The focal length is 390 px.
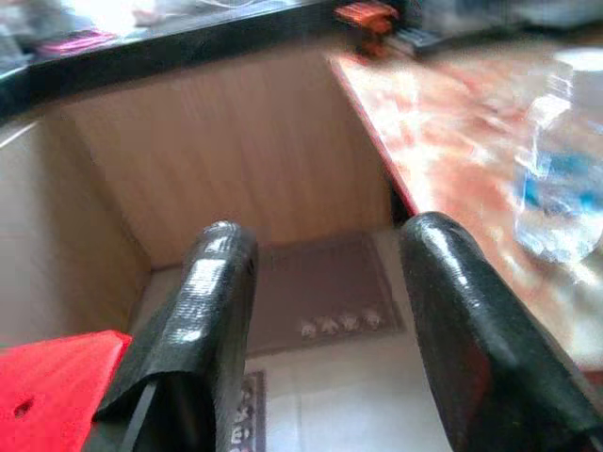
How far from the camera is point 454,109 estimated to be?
52.1cm

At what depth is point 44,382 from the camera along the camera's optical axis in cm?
64.7

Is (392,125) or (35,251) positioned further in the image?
(35,251)

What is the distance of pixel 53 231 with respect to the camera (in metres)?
1.014

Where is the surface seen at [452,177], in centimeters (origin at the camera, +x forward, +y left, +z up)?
(39.1, -15.2, 4.8)

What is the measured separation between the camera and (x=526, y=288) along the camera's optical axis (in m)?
0.265

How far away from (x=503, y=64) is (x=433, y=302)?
27.20 inches

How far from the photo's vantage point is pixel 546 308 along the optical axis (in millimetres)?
248

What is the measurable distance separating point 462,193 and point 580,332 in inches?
6.59

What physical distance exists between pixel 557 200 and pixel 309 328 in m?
0.990

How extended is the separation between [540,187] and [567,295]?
0.075 m

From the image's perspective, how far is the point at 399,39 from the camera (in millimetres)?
810

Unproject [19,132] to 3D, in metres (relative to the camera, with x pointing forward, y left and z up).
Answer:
(0.972, 0.742, 0.237)

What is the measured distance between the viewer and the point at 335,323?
3.815 ft

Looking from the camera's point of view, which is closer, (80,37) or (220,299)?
(220,299)

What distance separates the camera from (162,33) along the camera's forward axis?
103.5cm

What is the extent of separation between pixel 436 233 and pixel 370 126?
0.461 meters

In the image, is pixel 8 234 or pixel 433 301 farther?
pixel 8 234

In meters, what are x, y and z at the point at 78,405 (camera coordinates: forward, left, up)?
(0.598, 0.362, -0.291)

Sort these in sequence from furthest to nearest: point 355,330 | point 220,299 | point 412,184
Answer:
point 355,330 > point 412,184 > point 220,299

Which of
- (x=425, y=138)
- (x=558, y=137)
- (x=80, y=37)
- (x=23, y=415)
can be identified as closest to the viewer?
(x=558, y=137)

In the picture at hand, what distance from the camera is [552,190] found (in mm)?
245

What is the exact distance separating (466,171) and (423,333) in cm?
34.4
